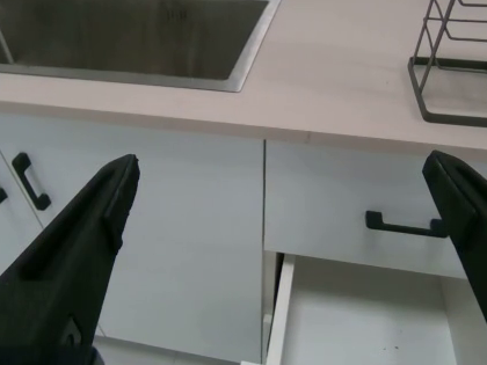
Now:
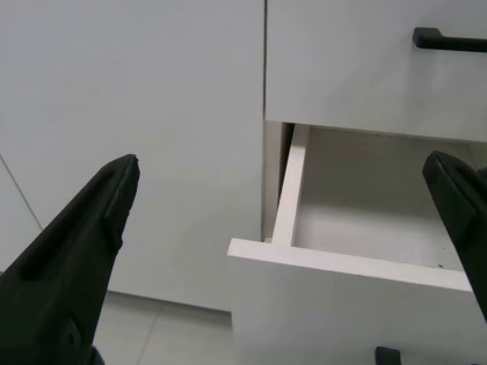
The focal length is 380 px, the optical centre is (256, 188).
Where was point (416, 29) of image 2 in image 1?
[367, 212]
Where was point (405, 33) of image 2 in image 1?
[360, 212]
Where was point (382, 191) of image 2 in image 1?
[356, 277]
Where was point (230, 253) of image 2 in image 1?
out of view
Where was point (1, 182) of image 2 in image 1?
hidden
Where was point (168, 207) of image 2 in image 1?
[189, 294]
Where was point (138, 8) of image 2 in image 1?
[175, 186]
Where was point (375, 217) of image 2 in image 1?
[349, 301]
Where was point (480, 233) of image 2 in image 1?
on the gripper
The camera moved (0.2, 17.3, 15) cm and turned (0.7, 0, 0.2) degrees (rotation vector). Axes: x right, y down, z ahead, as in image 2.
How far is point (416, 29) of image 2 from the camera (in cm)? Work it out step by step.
Same point in image 1: (367, 212)
Lens distortion: small
With the camera's turn undone = (367, 212) rotated by (-0.7, 0, -0.2) degrees = (367, 216)
Shift in y = 216 - 29 = 187 px
Pixels from centre = 216 - 188 = 28 px
Depth = (focal length * move down - pixels from centre * move ahead) / shift = (380 * 17.3 - 28 * 15) / 187 = (6574 - 420) / 187 = 6154 / 187 = 32.9 cm
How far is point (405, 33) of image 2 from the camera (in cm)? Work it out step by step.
Same point in image 1: (360, 212)
Lens distortion: small
With the camera's turn undone = (360, 212) rotated by (-0.7, 0, -0.2) degrees = (360, 216)
Shift in y = 216 - 33 = 183 px
Pixels from centre = 216 - 188 = 28 px
Depth = (focal length * move down - pixels from centre * move ahead) / shift = (380 * 17.3 - 28 * 15) / 183 = (6574 - 420) / 183 = 6154 / 183 = 33.6 cm
